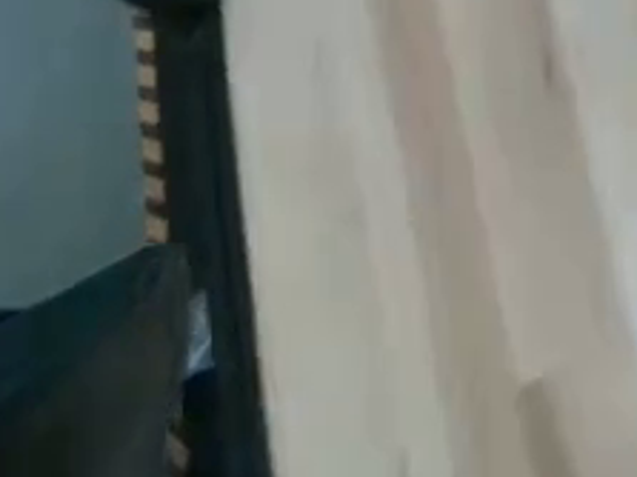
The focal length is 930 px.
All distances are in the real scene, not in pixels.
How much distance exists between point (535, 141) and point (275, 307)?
0.118m

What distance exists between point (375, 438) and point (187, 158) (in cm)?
14.2

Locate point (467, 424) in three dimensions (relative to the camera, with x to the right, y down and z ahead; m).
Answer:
(0.052, 0.063, 0.325)

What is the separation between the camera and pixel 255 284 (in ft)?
1.228

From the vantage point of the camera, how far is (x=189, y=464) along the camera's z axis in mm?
1339

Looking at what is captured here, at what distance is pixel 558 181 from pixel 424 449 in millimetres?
104

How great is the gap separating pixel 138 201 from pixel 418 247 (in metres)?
1.216

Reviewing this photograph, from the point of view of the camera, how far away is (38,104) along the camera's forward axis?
1.657 metres

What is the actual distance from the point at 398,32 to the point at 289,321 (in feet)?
0.392

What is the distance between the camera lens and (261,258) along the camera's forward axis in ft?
1.232

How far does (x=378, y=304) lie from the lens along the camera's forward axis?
348 mm

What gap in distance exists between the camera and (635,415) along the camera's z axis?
29.8cm

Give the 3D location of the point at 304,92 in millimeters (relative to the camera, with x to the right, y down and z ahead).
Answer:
(-5, -60, 379)

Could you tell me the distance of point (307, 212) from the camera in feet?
1.210

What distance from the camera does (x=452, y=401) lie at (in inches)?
12.92

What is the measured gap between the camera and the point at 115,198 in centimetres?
154.0

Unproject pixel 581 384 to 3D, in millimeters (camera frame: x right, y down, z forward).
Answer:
(87, 48, 308)

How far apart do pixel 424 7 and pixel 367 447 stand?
16.7 centimetres
